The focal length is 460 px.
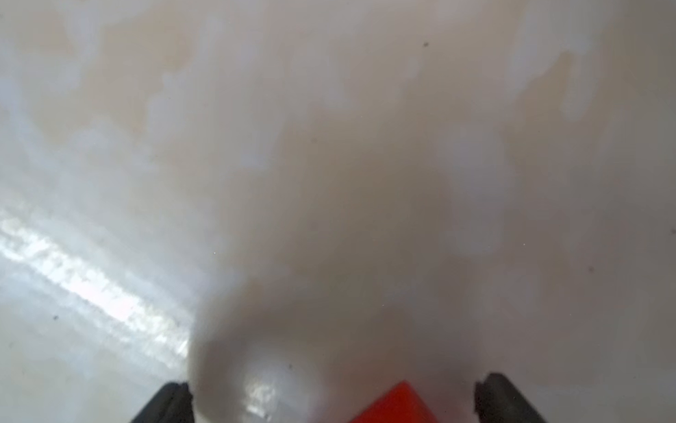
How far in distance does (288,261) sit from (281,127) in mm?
26

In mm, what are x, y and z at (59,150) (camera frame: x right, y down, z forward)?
(-56, -12, 92)

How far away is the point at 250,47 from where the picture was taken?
8.7 centimetres

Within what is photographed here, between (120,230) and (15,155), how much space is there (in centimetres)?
2.5

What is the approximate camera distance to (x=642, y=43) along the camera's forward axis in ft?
0.290

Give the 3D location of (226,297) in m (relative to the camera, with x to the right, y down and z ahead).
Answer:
(-0.024, 0.016, 0.100)

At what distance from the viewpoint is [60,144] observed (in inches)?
3.62

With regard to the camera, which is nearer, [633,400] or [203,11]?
[203,11]

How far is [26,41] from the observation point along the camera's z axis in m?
0.087

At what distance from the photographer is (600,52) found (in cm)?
8.9

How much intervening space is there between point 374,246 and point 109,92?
0.061 metres

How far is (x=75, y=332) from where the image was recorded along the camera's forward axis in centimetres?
10.2

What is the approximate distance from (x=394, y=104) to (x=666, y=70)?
55mm

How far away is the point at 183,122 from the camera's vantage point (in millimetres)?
91

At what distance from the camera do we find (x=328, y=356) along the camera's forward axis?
10.3 cm

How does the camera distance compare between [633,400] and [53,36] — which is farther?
[633,400]

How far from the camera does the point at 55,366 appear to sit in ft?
0.340

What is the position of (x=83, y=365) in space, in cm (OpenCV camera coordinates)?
(-5.5, 3.0, 10.4)

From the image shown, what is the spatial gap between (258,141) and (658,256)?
3.41 inches

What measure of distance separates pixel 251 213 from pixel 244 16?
0.120 ft
